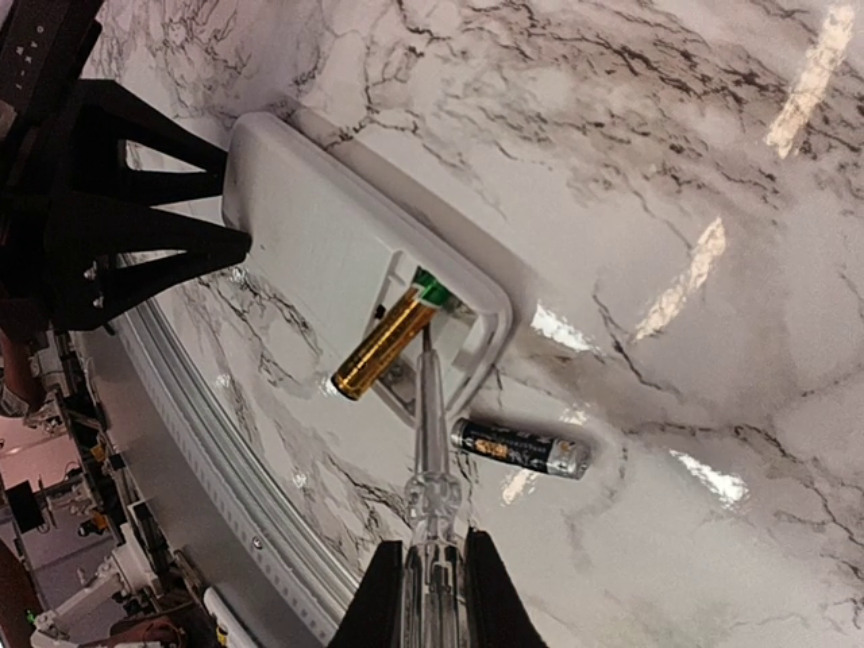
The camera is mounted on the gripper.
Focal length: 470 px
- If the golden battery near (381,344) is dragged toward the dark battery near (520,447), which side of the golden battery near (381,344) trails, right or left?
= left
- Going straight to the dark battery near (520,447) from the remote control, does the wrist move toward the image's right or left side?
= right
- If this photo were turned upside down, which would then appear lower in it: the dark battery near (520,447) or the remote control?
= the remote control
